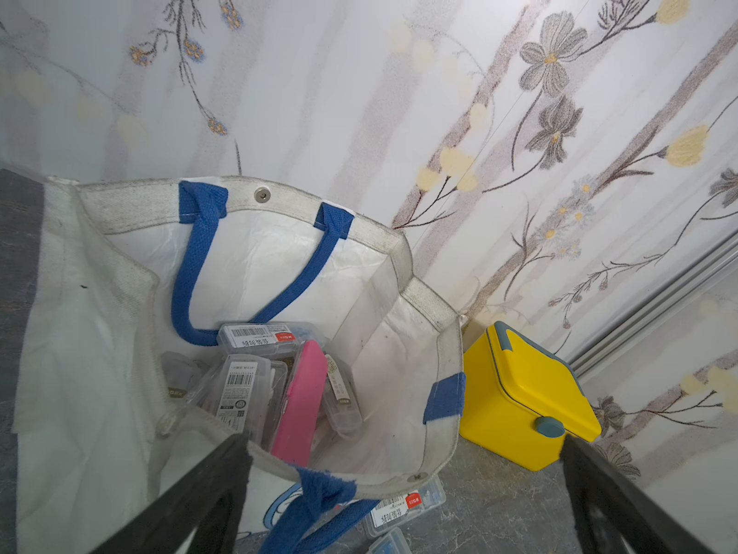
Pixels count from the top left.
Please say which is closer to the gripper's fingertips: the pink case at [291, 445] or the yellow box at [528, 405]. The pink case.
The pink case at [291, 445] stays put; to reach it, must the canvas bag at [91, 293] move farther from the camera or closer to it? Farther.
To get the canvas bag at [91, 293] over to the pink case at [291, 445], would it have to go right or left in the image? Right.
